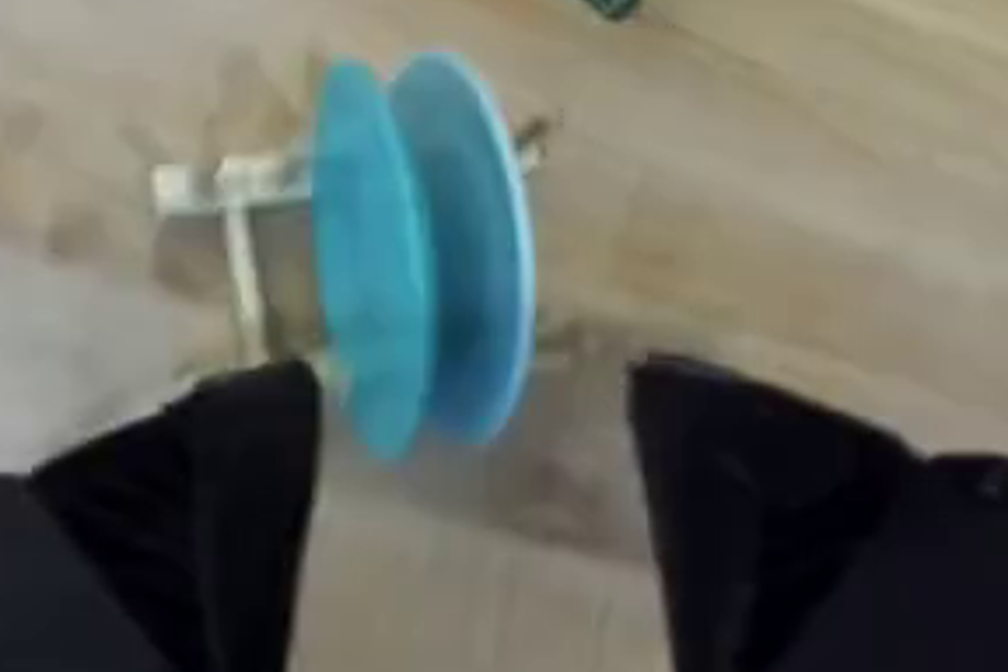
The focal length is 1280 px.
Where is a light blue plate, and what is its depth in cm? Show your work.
Pixel: (369, 246)
Opposite edges: (349, 66), (401, 458)
Size in the image = sqrt((401 - 349)^2 + (458 - 66)^2) = 395 px
Actual size: about 10.6 cm
Depth = focal length * actual size / size in the image = 1280 * 10.6 / 395 = 34.3 cm
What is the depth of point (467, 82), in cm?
33.3
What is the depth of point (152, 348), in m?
0.411
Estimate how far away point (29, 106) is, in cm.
40.7
